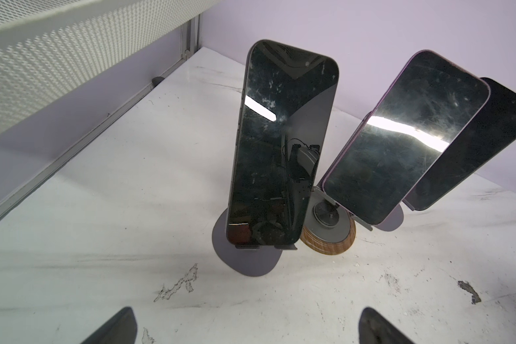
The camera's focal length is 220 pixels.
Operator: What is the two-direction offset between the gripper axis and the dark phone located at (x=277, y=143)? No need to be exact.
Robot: 2cm right and 4cm up.
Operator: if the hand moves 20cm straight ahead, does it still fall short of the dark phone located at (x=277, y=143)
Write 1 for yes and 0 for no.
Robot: 0
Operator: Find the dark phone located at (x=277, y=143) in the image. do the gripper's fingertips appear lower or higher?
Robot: Lower.
